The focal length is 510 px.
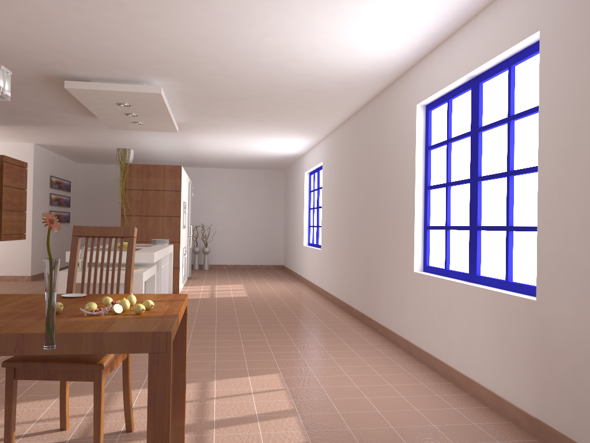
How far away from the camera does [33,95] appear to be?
18.9 ft

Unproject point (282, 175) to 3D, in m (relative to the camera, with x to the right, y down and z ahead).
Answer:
(-0.31, -1.16, 12.98)

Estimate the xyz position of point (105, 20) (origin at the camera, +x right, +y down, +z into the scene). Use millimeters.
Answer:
(-1333, -1410, 3587)

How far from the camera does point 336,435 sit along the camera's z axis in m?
2.65

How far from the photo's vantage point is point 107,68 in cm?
469

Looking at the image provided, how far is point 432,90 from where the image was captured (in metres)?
4.07

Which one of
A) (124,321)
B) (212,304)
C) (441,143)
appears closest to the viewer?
(124,321)

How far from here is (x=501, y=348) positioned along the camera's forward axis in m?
3.02

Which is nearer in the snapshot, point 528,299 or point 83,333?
point 83,333

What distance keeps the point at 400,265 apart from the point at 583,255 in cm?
238

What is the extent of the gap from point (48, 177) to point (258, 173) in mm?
4843

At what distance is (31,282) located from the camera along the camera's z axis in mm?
9027

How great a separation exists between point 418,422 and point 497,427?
1.39ft

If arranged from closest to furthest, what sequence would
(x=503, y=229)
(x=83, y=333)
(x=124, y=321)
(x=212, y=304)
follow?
(x=83, y=333)
(x=124, y=321)
(x=503, y=229)
(x=212, y=304)

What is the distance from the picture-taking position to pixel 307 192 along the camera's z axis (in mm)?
10036

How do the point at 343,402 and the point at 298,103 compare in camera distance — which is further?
the point at 298,103

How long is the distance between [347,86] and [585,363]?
11.7ft

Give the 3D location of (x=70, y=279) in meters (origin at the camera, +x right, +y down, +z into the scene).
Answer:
(-1.16, 0.30, 2.65)

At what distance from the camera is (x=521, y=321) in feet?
9.28

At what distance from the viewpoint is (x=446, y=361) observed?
12.2ft

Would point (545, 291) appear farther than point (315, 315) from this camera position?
No

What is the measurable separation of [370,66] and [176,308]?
10.5 ft

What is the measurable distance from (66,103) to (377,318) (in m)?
4.40
